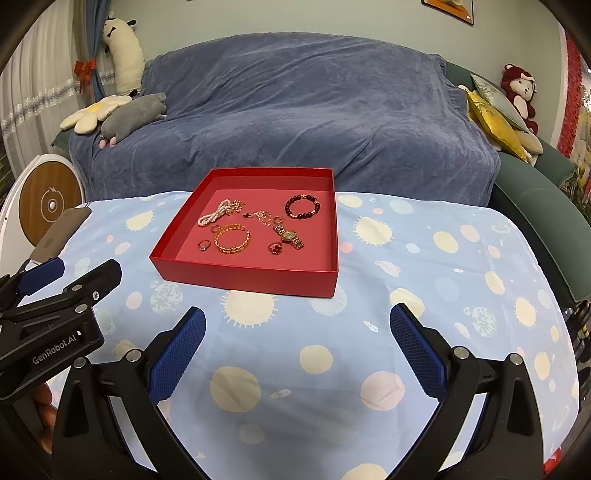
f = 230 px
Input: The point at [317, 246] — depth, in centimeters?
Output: 33.0cm or so.
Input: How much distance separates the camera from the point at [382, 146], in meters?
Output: Maybe 0.761m.
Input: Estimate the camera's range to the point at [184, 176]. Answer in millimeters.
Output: The depth is 846mm.
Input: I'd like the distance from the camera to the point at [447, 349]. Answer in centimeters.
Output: Roughly 6.5cm from the viewpoint.
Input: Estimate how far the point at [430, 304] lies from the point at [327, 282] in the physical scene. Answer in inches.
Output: Best guess: 5.8in.
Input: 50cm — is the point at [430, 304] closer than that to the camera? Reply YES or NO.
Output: YES
